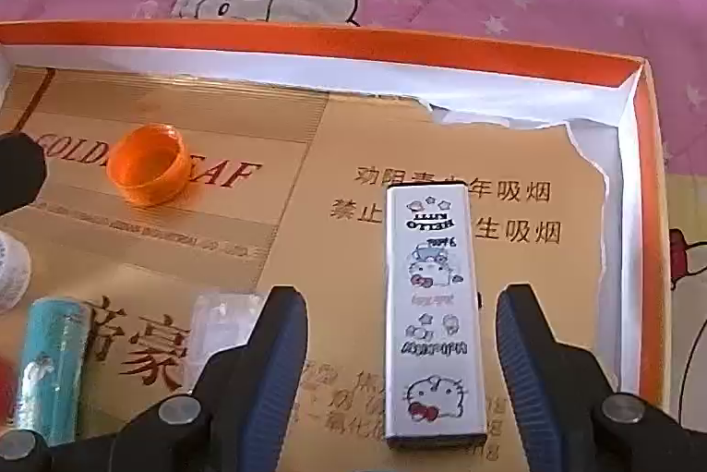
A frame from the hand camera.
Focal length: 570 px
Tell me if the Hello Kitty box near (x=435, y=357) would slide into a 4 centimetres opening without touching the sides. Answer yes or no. Yes.
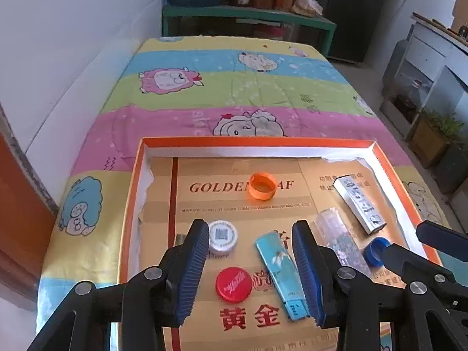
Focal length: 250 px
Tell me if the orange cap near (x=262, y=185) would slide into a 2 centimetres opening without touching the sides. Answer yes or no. No.
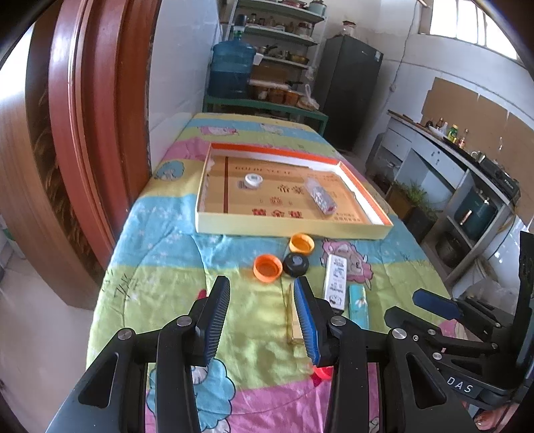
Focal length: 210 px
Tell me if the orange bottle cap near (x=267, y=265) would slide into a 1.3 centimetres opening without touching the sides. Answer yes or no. No.
